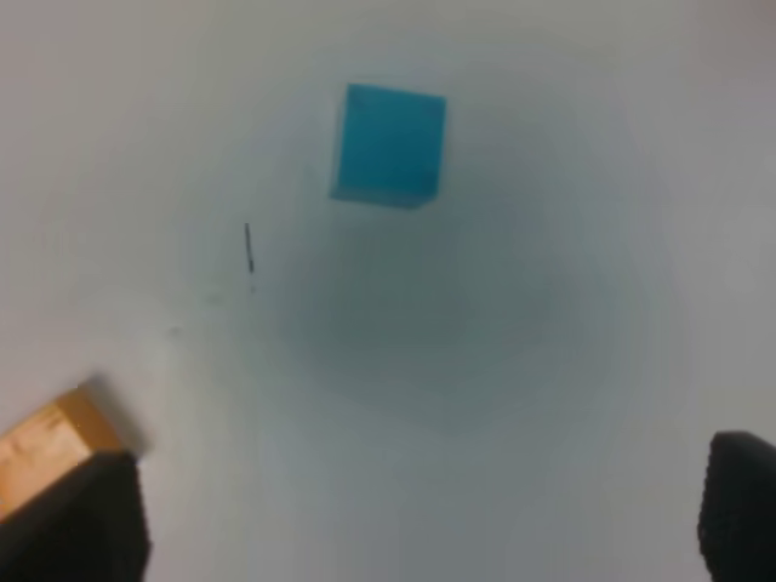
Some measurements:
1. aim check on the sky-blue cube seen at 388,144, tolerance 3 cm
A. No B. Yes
B
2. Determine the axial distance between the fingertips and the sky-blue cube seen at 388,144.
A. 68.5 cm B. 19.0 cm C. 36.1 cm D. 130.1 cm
B
